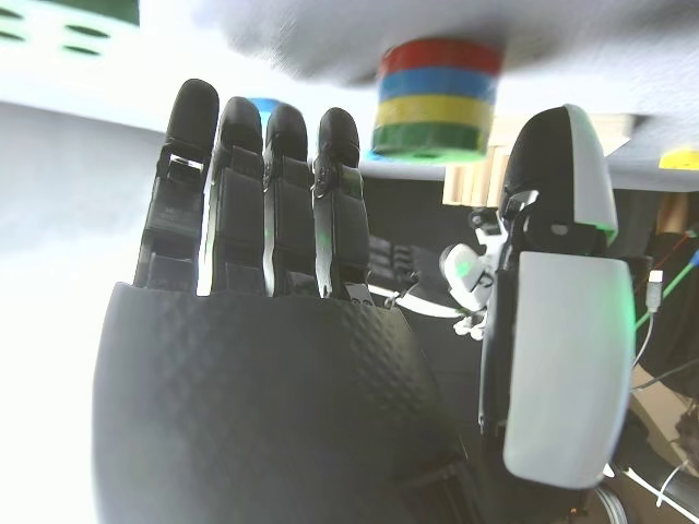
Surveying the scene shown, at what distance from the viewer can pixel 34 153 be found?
290mm

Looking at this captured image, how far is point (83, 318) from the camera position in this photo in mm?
347

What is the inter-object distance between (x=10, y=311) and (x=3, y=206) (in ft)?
0.289

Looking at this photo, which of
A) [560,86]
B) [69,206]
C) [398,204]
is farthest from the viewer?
[398,204]

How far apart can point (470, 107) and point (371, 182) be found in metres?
0.680

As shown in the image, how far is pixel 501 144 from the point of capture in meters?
0.229

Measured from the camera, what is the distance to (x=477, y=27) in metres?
0.109

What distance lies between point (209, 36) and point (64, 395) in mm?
372

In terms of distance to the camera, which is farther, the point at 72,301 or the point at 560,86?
the point at 72,301

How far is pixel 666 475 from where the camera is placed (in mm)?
512

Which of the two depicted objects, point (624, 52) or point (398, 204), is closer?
point (624, 52)

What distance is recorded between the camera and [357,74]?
0.521 ft

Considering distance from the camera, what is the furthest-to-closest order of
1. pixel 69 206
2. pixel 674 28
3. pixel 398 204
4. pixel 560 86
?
pixel 398 204, pixel 69 206, pixel 560 86, pixel 674 28

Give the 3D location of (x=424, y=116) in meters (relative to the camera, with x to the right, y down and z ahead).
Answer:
(0.021, -0.058, 0.122)

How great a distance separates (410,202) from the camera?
0.766m

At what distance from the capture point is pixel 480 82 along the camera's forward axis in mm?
122

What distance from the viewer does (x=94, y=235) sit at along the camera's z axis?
1.124 ft

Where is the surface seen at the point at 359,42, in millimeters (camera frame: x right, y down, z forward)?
(0, -85, 124)

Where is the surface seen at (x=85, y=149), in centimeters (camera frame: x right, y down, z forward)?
(-24.9, -12.6, 32.1)

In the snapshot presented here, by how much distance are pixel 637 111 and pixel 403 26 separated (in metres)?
0.146

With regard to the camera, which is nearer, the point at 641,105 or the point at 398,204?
the point at 641,105

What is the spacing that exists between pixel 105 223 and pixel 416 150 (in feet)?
1.137
